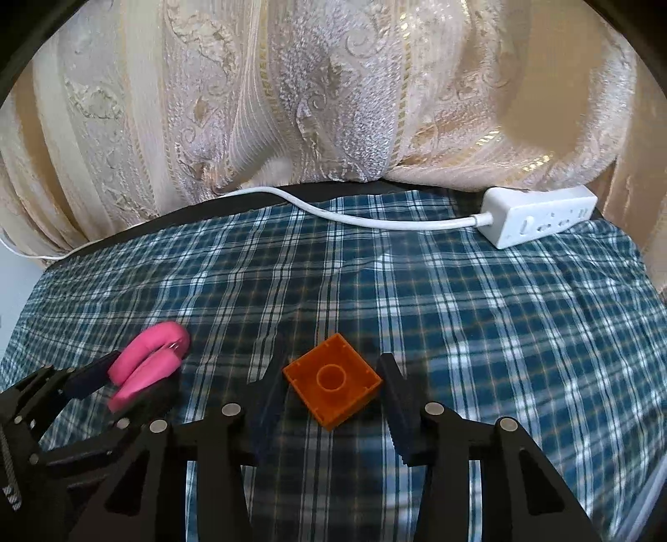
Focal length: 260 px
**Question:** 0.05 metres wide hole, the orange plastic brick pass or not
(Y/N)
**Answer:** Y.

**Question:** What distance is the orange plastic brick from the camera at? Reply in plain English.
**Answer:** I'd estimate 0.106 metres.

